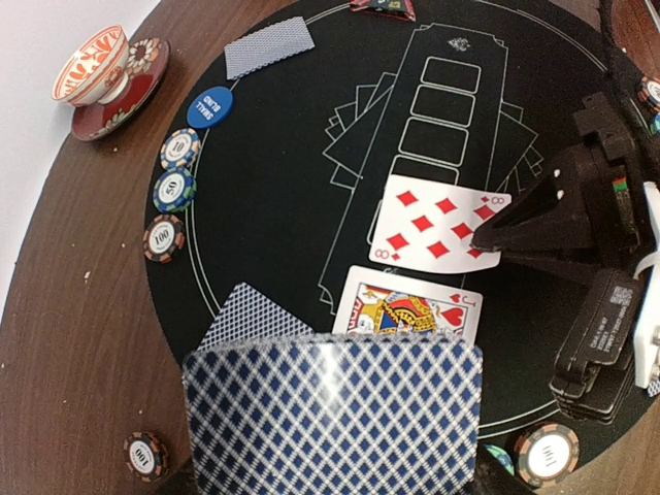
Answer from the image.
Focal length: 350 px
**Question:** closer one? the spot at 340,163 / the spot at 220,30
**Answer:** spot at 340,163

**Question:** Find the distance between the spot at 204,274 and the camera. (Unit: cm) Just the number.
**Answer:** 24.0

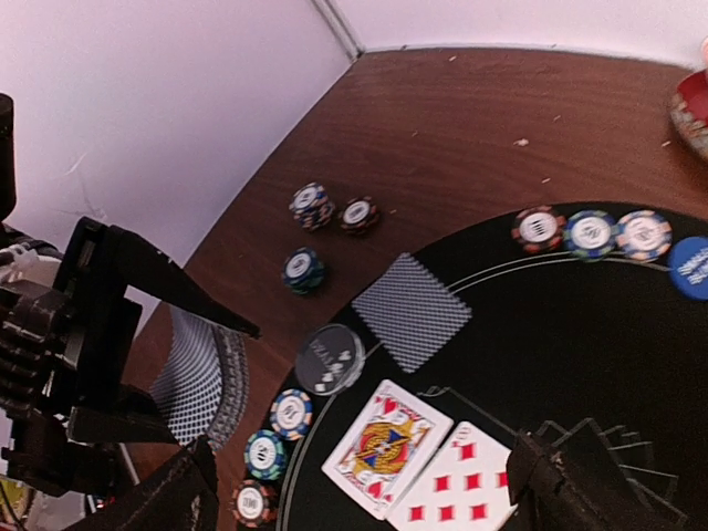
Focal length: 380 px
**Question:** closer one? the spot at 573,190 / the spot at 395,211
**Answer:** spot at 573,190

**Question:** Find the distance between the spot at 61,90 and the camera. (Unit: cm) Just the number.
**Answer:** 35.2

